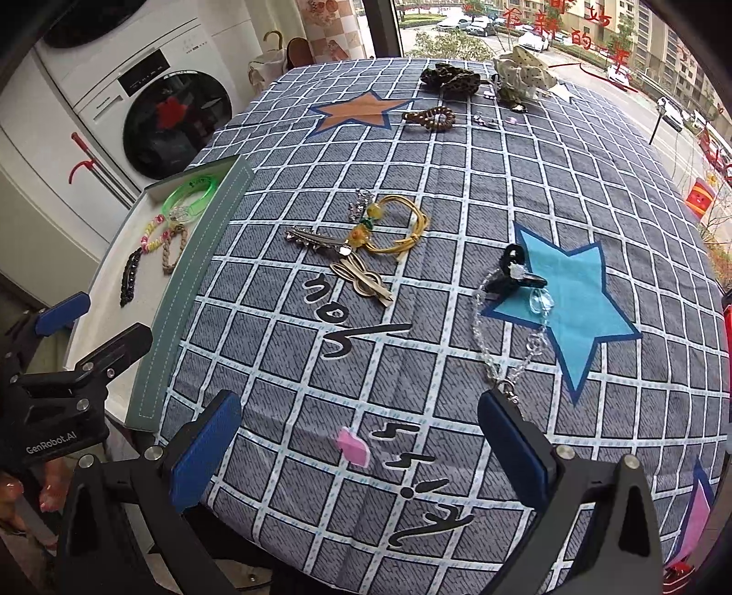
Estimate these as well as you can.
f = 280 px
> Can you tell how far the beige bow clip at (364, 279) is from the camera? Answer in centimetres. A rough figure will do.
19
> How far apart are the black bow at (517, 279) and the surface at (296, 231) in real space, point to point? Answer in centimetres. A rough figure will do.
17
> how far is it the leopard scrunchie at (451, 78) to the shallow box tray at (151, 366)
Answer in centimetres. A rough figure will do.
48
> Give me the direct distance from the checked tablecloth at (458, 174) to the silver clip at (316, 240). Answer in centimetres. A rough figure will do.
14
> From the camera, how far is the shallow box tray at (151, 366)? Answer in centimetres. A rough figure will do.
18
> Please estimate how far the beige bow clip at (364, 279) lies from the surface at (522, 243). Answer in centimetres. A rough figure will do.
12
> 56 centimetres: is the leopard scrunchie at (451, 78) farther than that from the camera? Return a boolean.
False
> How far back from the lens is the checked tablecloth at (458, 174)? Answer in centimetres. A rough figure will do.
22
